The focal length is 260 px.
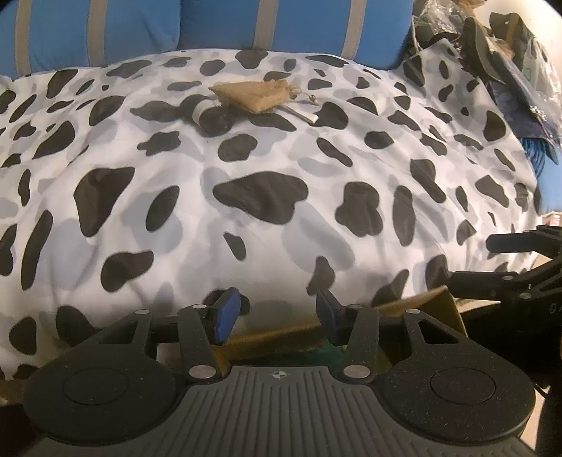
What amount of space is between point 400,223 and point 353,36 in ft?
1.70

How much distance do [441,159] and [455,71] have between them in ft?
1.19

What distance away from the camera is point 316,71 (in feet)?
1.59

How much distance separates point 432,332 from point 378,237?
0.22 meters

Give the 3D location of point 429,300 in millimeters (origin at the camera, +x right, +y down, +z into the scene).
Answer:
(175, 76, 261)

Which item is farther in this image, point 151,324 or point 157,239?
point 157,239

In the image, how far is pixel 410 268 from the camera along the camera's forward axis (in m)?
0.30

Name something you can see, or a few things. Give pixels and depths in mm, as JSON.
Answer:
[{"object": "tan drawstring pouch", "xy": [253, 94], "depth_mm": 330}, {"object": "black roll", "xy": [210, 117], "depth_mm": 321}, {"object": "cow-print duvet", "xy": [281, 210], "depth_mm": 280}, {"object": "cardboard box", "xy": [436, 302], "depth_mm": 258}, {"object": "small white tag", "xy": [305, 114], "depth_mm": 388}]

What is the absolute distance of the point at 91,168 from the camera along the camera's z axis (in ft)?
0.83

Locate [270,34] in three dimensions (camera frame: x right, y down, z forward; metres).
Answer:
(-0.019, -0.459, 0.472)

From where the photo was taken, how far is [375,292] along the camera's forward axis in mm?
283

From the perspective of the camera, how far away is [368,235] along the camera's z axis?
0.953ft

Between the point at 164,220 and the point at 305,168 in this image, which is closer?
the point at 164,220

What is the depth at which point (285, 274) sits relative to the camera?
25.5 centimetres

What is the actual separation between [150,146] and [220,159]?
9.8cm

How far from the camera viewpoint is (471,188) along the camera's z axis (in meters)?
0.38

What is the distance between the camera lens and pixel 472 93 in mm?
443

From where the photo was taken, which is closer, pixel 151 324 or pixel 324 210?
pixel 151 324
